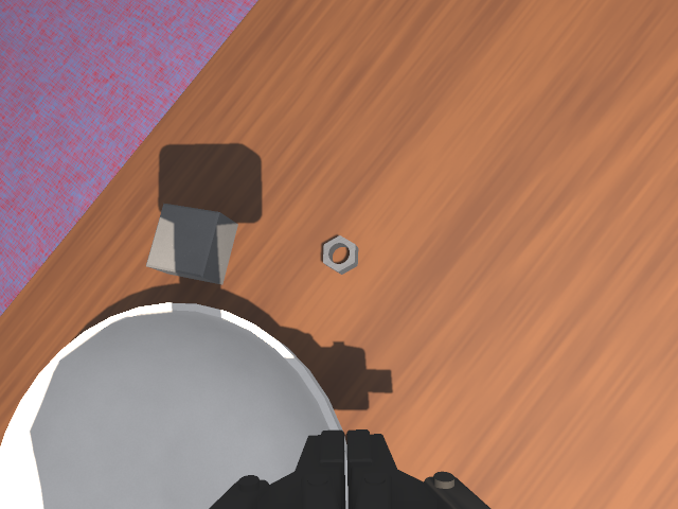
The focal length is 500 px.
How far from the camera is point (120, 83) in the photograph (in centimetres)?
114.1

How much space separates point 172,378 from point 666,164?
0.839 ft

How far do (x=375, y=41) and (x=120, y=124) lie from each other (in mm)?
991

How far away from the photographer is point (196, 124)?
295mm

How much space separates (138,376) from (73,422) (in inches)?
1.34

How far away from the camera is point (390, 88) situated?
0.272m

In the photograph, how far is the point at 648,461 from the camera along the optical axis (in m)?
0.208

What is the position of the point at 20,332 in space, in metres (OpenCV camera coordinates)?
(-0.183, 0.045, 0.290)

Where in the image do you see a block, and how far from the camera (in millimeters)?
[192,243], 250 millimeters

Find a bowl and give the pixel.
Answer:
(160,414)

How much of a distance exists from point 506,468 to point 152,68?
3.788 feet

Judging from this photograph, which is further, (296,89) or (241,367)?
(296,89)

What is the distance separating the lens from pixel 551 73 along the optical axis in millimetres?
254

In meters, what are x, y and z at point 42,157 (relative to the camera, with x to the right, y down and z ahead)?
(-0.673, -0.220, 1.144)

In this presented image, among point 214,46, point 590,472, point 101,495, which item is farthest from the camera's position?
point 214,46

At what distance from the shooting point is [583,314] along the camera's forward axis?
0.226m

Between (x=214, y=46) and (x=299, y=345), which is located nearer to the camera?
(x=299, y=345)

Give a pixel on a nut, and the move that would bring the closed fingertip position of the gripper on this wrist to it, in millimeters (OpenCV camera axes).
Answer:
[336, 245], offset (-3, -64, 112)

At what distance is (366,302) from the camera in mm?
249

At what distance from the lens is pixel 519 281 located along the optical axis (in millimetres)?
235
